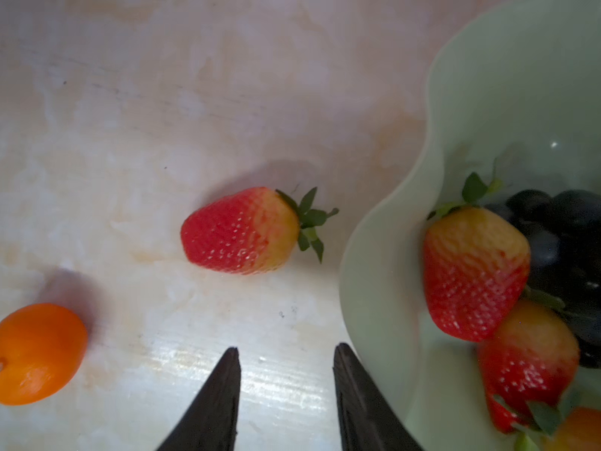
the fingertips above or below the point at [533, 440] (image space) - Above.
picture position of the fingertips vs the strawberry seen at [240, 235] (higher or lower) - Lower.
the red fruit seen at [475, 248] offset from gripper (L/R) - Right 8.3 cm.
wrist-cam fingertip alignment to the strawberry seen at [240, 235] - Left 1.9 cm and up 2.8 cm.
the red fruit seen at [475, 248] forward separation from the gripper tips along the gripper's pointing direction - 2.9 cm.
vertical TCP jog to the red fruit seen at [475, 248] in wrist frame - Up 2.6 cm.
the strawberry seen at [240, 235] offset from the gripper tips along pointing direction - 3.7 cm.
